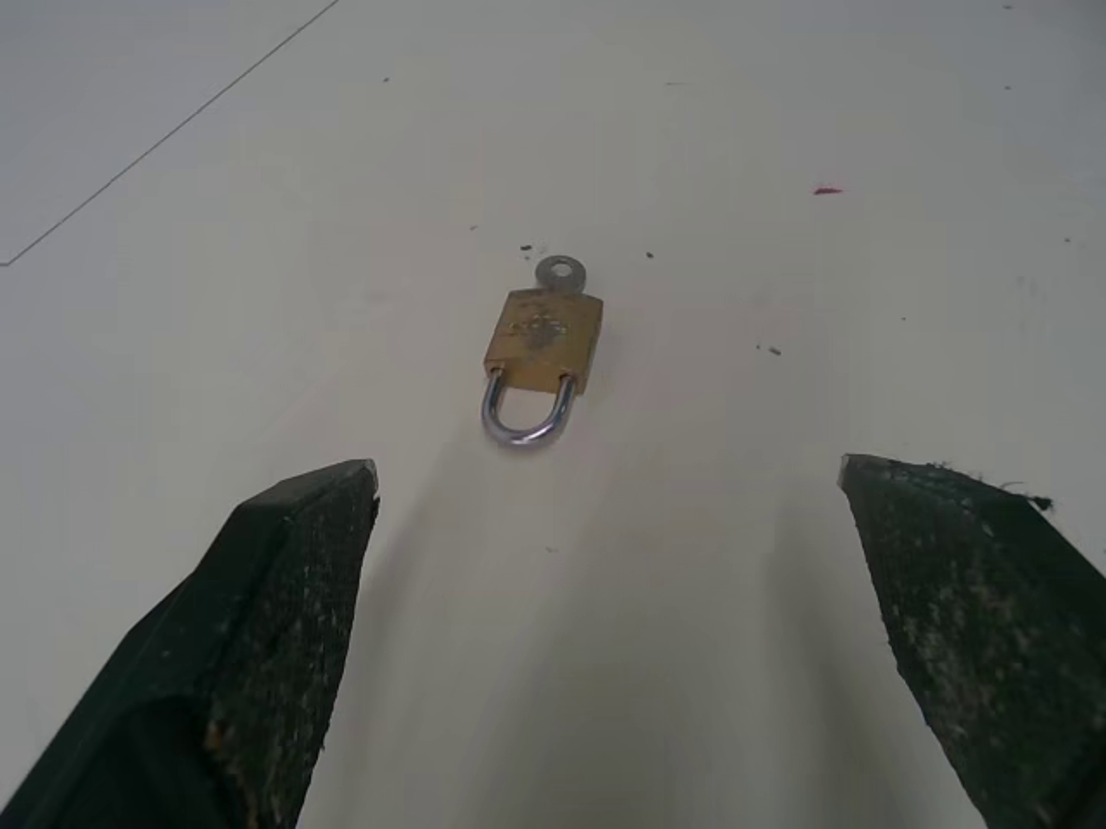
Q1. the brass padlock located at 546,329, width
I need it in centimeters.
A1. 2.3 centimeters

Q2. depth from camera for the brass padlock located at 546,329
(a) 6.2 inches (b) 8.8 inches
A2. a

